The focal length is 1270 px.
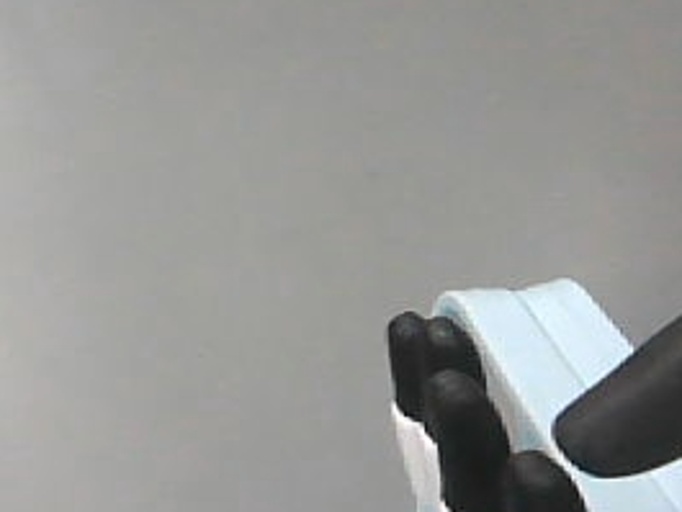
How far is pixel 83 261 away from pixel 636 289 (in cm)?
68.5

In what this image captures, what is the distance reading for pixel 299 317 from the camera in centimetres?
152.8

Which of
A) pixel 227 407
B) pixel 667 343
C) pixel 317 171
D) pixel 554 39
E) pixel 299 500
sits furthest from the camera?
pixel 554 39

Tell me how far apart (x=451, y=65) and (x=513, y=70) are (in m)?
0.090

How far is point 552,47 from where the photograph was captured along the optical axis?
189.3 centimetres

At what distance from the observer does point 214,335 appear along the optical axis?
1.515m

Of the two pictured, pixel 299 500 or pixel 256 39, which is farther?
pixel 256 39

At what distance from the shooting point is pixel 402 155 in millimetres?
1731

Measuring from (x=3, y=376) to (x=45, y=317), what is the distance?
9.8cm

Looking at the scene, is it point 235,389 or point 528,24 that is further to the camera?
point 528,24

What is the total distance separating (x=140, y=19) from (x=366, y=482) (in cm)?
93.1

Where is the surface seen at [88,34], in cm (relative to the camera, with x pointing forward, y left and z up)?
(195.6, 38.0, 33.3)

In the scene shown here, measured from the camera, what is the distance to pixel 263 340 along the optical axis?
150.5 centimetres

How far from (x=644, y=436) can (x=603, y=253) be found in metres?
1.353

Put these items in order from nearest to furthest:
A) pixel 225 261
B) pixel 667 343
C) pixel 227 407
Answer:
pixel 667 343 < pixel 227 407 < pixel 225 261

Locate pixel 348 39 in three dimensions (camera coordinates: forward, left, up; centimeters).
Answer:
(192.3, -1.1, 32.2)

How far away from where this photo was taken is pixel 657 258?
1.564m

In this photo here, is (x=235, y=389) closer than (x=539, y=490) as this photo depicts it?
No

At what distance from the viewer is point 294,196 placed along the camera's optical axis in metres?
1.683

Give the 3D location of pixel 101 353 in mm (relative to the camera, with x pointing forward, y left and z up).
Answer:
(1503, 282, -116)

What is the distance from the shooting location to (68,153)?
5.774 feet

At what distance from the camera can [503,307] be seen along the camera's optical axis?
0.364m

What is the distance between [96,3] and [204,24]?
0.589 feet
